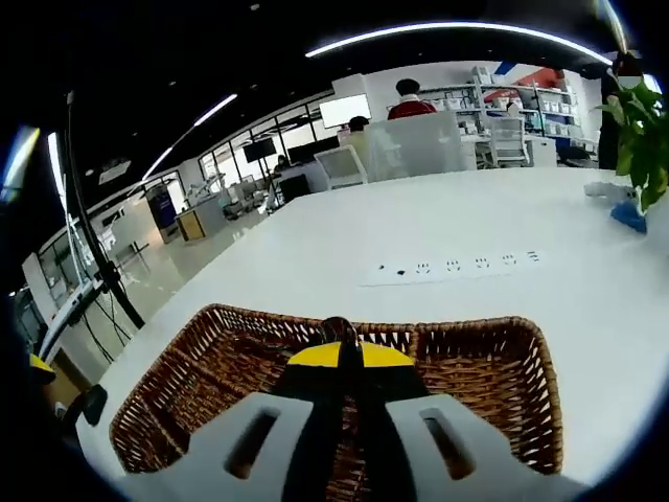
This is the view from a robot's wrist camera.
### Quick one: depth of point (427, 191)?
58 centimeters

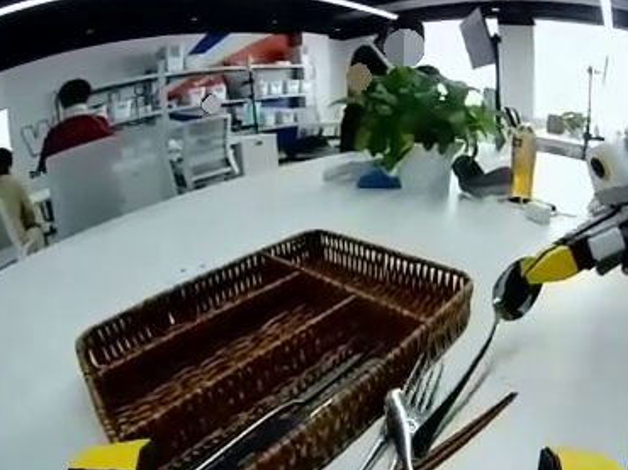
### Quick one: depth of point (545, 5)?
293 centimeters

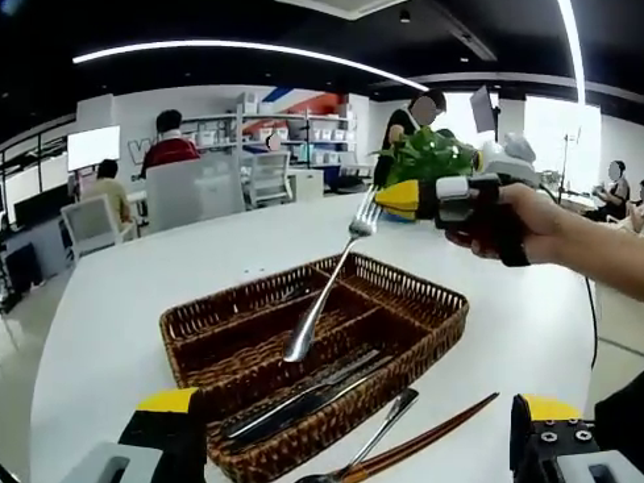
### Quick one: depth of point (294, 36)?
314 centimeters

